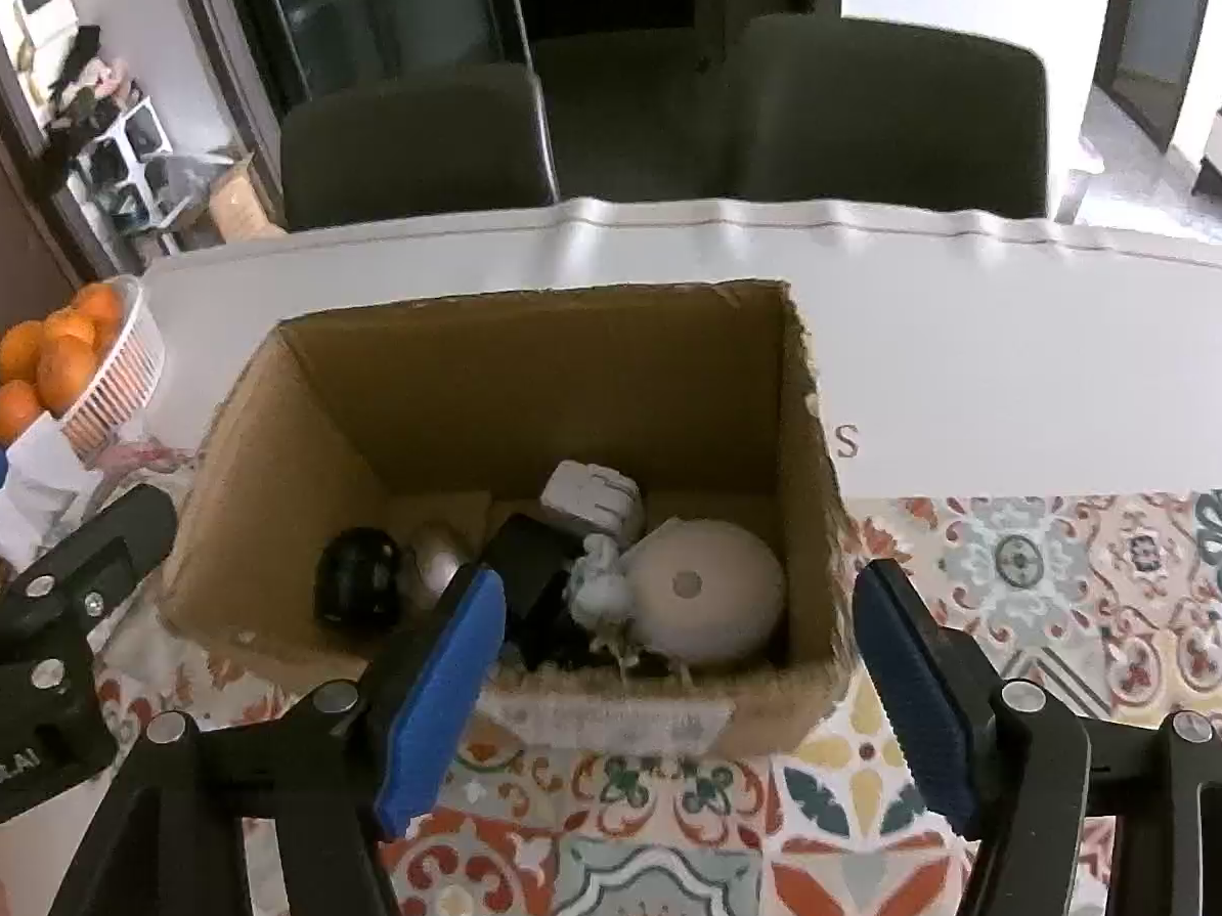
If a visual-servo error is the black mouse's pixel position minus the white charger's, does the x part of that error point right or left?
left
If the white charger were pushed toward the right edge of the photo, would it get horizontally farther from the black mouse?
yes
